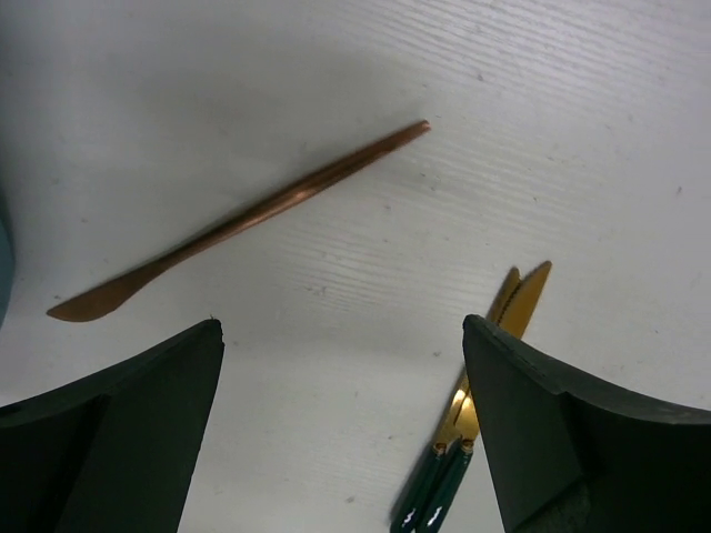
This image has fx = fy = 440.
The surface at (308,327) lies at a distance from the surface at (249,348) of about 35 mm.
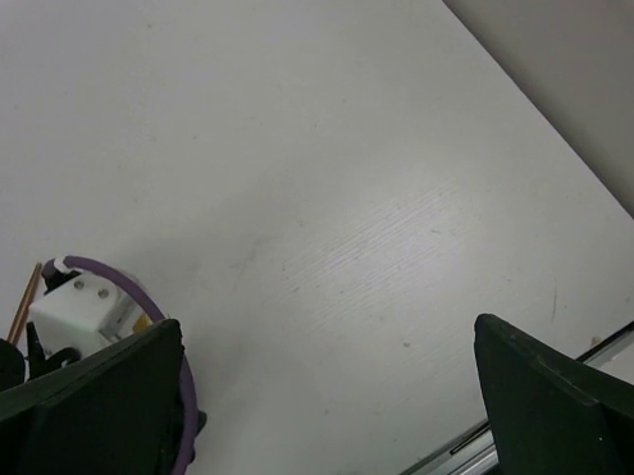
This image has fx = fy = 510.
The surface at (308,53) lies at a distance from the surface at (424,246) of about 234 mm.
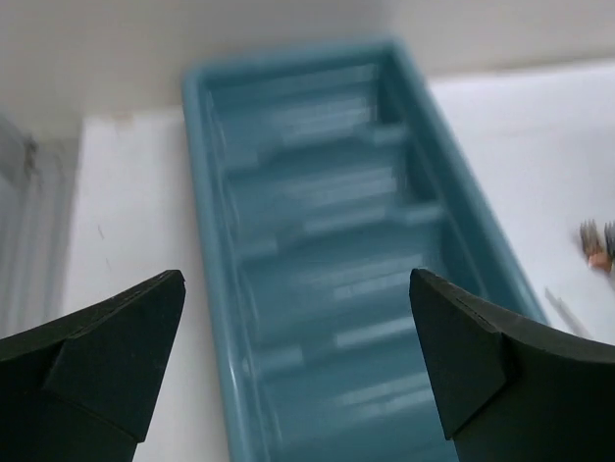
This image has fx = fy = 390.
The surface at (314,23) lies at a distance from the surface at (381,144) of about 183 mm.
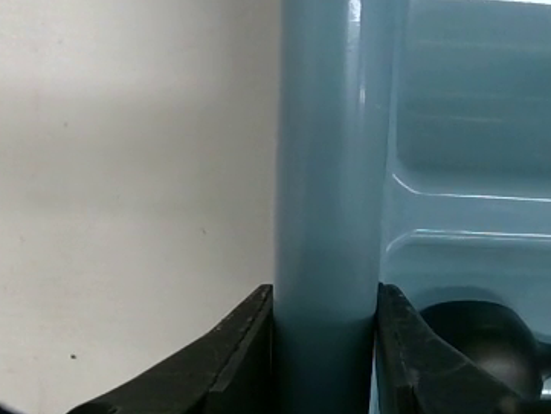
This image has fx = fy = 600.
The surface at (484,97) lies at a distance from the surface at (67,83) of about 134 mm.
